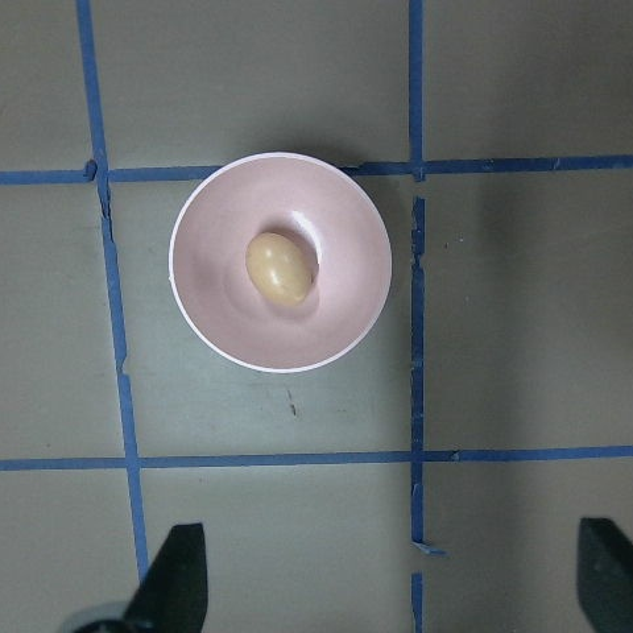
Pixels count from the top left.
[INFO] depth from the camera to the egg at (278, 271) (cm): 44.0
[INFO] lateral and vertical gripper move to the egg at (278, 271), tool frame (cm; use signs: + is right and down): [-5.9, -6.0]
